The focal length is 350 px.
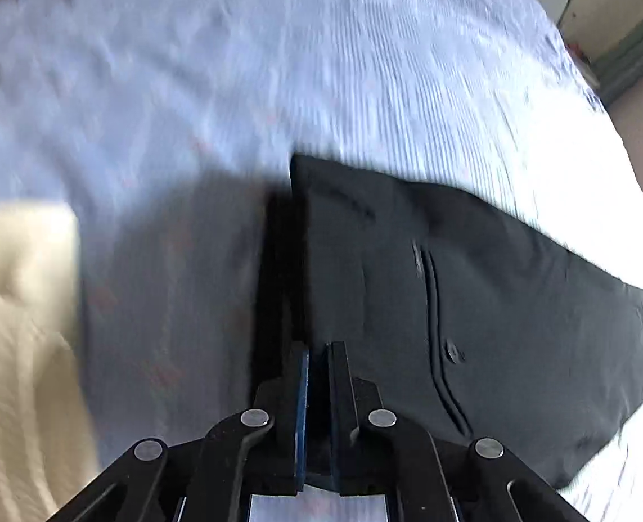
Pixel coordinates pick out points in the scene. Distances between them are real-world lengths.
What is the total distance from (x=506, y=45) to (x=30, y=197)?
866 mm

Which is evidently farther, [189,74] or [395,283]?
[189,74]

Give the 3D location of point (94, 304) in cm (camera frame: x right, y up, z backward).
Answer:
(-14.7, -2.8, -18.9)

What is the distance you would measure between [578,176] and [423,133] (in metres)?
0.359

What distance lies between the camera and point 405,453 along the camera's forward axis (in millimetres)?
62

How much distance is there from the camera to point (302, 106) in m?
0.292

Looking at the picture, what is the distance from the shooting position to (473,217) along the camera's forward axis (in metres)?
0.263

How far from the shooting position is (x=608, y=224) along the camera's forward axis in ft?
1.499

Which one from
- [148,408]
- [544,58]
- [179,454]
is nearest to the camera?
[179,454]

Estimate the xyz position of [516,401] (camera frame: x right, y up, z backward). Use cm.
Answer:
(14.5, -10.4, -21.2)

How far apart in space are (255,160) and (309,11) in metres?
0.268

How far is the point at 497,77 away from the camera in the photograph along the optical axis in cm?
46.8

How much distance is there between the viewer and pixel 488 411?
0.195 meters

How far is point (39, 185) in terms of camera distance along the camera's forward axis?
7.65 inches

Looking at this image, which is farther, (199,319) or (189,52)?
(189,52)

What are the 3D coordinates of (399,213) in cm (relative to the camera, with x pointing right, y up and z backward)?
(5.5, 3.3, -23.7)

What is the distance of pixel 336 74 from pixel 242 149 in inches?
5.83

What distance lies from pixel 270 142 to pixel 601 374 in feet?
1.362

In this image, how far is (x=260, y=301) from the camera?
0.223 meters

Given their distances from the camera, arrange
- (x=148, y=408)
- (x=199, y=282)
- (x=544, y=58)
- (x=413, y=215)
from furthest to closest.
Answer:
(x=544, y=58) > (x=413, y=215) > (x=199, y=282) > (x=148, y=408)

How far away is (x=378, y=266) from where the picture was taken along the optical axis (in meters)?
0.201

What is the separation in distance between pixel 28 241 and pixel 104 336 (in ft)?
0.253

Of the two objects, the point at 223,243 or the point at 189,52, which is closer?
the point at 223,243
